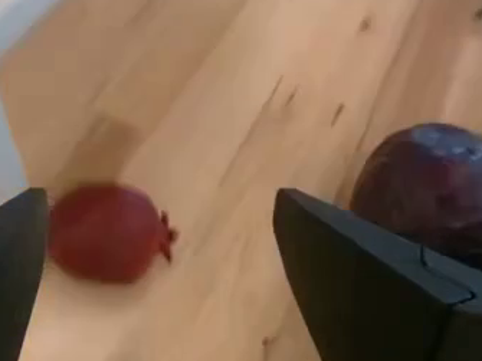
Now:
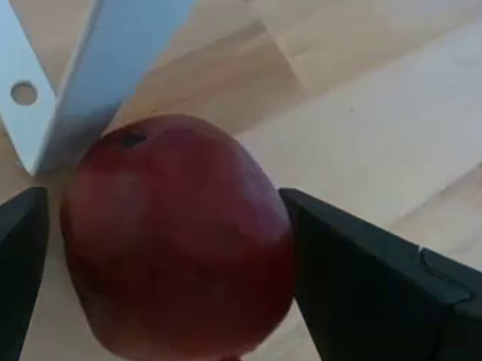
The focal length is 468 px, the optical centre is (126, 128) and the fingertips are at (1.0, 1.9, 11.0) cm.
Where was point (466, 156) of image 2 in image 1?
[250, 111]
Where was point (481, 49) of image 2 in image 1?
[235, 47]
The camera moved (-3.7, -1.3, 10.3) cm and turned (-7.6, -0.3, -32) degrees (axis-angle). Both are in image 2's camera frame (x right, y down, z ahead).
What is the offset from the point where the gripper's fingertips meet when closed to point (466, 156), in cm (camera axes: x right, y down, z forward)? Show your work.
Match in image 1: (250, 111)
Lens distortion: small
Without the rotation = (250, 111) rotated by (7.6, 0.3, 32) degrees = (260, 121)
Shift in x = 260 − 466 = -206 px
Pixels from centre = 260 − 126 = 134 px
Depth = (focal length × move right − pixels from centre × move ahead) ÷ shift = (468 × (-3.7) − 134 × 10.3) ÷ (-206) = (-1731.6 − 1380.2) ÷ (-206) = -3111.8 ÷ (-206) = 15.1 cm
Right of the camera = (x − centre x) × depth ÷ focal length = (466 − 126) × 15.1 ÷ 468 = 11.0 cm
Down from the camera = (y − centre y) × depth ÷ focal length = (156 − 128) × 15.1 ÷ 468 = 0.9 cm
From the fingertips = (right, down, depth) − fingertips = (11.0, 0.9, 15.1) − (1.0, 1.9, 11.0) = (10.0, -1.0, 4.1) cm
If I closed now, would that point be between the fingertips? no
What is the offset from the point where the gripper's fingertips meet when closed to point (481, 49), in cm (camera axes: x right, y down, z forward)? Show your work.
Match in image 1: (235, 47)
Lens distortion: small
Without the rotation = (235, 47) rotated by (7.6, 0.3, 32) degrees = (284, 58)
Shift in x = 284 − 481 = -197 px
Pixels from centre = 284 − 126 = 158 px
Depth = (focal length × move right − pixels from centre × move ahead) ÷ shift = (468 × (-3.7) − 158 × 10.3) ÷ (-197) = (-1731.6 − 1627.4) ÷ (-197) = -3359 ÷ (-197) = 17.1 cm
Right of the camera ≈ 13.2 cm
Down from the camera ≈ -2.9 cm
From the fingertips = (right, down, depth) − fingertips = (13.2, -2.9, 17.1) − (1.0, 1.9, 11.0) = (12.2, -4.8, 6.1) cm
If I closed now, would that point be between the fingertips? no
